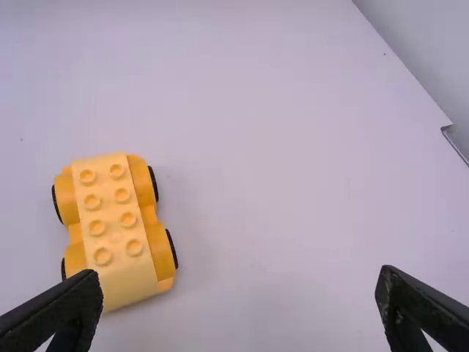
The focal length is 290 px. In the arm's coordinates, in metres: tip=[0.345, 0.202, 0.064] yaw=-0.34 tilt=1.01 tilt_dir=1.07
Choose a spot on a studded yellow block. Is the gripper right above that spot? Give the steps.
Studded yellow block: at (105, 199)
Spot straight below the gripper: (198, 315)
Offset right in the picture ≈ -0.061 m
Offset up in the picture ≈ 0.054 m
Picture right, in the arm's axes = (cos(yaw), sin(yaw)) = (cos(-0.34), sin(-0.34)) = (0.943, -0.333)
Picture up, in the arm's axes = (-sin(yaw), cos(yaw)) = (0.333, 0.943)
Move = offset right × picture right + offset up × picture up = -0.061 × (0.943, -0.333) + 0.054 × (0.333, 0.943) = (-0.040, 0.071) m
New position = tip + move = (0.345, 0.202) + (-0.040, 0.071) = (0.305, 0.273) m
Distance to move = √((-0.040)² + 0.071²) = 0.081 m
Lined up (within 0.02 m)? 0.081 ≥ 0.02, so no
